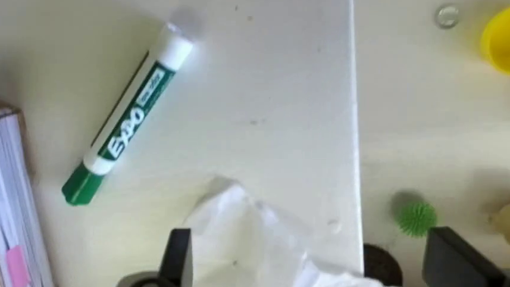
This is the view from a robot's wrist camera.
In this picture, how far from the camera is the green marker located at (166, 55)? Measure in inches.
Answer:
8.9 in
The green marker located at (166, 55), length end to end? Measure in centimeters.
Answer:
11.8 cm
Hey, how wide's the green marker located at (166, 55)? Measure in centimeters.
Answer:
1.7 cm
